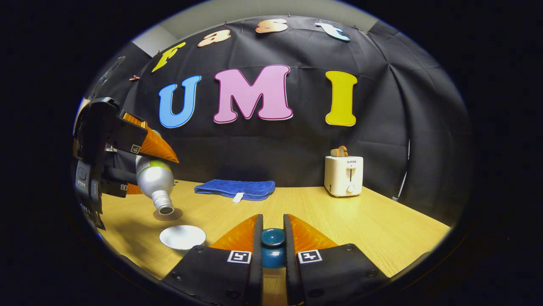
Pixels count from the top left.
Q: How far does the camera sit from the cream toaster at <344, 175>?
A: 0.455 meters
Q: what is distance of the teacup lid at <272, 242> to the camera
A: 0.088 meters
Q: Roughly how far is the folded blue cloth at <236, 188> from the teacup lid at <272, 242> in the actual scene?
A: 0.557 meters
